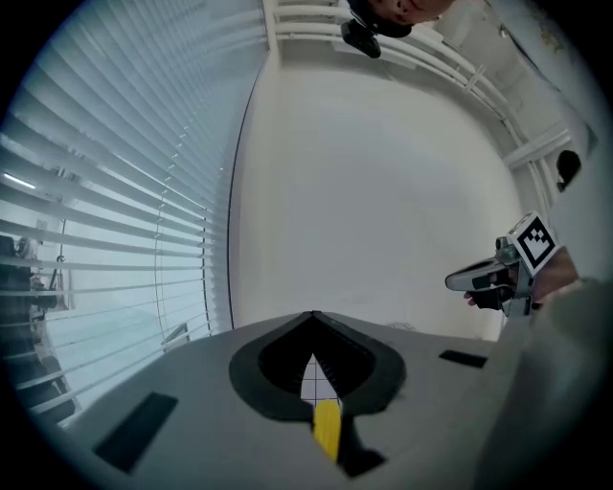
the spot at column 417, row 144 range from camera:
636 millimetres.
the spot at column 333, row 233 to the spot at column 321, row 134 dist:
529 millimetres.
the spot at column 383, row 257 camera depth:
590 millimetres.
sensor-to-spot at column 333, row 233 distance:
600 millimetres.
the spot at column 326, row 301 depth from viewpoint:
578 millimetres.
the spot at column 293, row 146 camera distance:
636 millimetres.
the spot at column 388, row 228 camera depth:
600 millimetres.
